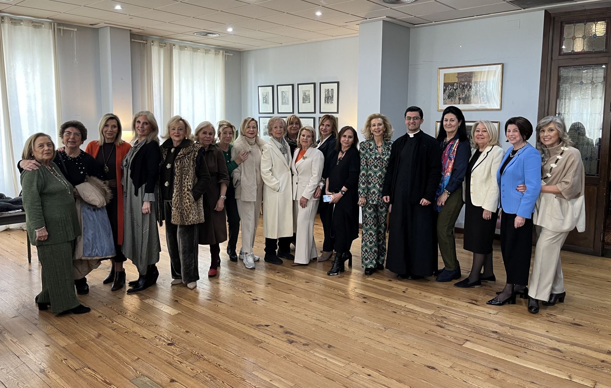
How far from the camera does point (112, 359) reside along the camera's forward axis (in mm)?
2961

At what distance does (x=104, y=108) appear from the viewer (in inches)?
293

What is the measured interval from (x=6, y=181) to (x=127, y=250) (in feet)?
12.6

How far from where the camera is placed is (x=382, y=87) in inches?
260

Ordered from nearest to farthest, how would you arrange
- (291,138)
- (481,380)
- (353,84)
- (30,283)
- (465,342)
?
(481,380) < (465,342) < (30,283) < (291,138) < (353,84)

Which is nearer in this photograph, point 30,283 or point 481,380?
point 481,380

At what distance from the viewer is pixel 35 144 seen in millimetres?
3408

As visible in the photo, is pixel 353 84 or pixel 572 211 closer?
pixel 572 211

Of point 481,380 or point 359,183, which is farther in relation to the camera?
point 359,183

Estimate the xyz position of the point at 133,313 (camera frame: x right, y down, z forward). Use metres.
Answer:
(-1.34, 0.93, 3.70)

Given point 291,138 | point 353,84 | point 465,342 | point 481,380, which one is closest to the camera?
point 481,380

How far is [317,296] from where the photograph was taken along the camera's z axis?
162 inches

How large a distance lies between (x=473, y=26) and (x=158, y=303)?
5.21 metres

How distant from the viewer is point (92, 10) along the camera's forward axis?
20.0ft

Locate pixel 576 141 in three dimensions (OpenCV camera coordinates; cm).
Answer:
(325, -63, 569)

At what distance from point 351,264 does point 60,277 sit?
2739 mm

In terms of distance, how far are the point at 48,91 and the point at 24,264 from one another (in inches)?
122

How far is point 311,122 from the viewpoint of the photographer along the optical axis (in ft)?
27.7

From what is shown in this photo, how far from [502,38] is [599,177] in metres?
2.08

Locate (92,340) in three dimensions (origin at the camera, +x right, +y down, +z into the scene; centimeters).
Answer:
(-145, 99, 323)

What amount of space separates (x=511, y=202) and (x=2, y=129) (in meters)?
6.56

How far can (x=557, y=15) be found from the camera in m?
5.62

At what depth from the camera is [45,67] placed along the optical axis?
6.89 metres
